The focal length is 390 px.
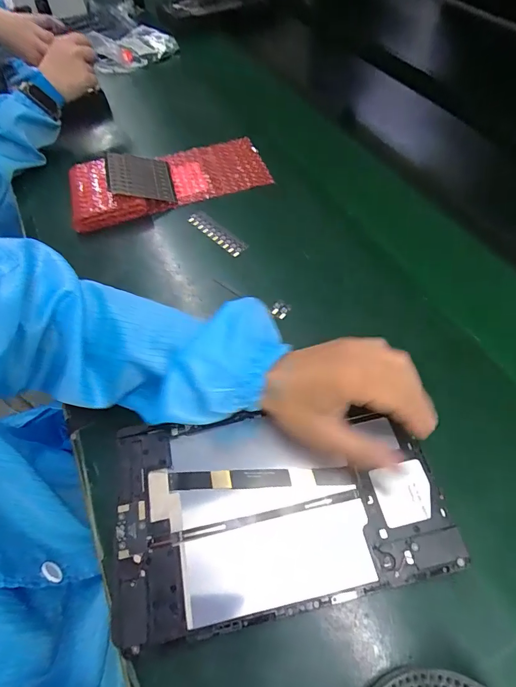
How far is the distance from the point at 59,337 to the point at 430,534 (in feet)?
1.08

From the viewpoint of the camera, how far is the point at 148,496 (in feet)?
0.99

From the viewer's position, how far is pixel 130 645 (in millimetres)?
250

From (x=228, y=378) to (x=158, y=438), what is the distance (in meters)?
0.09

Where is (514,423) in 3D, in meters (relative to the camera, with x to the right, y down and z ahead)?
(0.216, 0.067, 0.326)

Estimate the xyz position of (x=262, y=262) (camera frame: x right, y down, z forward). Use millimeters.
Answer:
(6, -102, 491)

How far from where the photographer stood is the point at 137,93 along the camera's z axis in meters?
0.78

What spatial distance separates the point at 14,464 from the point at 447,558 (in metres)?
0.32

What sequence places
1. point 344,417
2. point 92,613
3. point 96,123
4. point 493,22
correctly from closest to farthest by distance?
1. point 344,417
2. point 92,613
3. point 96,123
4. point 493,22

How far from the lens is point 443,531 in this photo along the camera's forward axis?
27.3 centimetres

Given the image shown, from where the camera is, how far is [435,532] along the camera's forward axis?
0.897 feet

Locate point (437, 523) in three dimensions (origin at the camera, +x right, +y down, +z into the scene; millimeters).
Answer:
(129, 130, 278)

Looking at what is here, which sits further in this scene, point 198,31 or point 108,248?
point 198,31

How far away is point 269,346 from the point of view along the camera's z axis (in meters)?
0.30

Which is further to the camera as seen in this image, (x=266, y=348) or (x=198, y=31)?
(x=198, y=31)

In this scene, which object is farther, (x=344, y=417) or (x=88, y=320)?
(x=88, y=320)

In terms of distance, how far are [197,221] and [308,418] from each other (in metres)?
0.33

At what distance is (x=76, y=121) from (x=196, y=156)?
0.879ft

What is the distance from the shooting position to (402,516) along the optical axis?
0.28 m

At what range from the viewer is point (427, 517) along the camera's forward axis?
0.28 metres

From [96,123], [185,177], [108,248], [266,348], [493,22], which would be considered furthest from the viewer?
[493,22]

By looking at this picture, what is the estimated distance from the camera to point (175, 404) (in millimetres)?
317
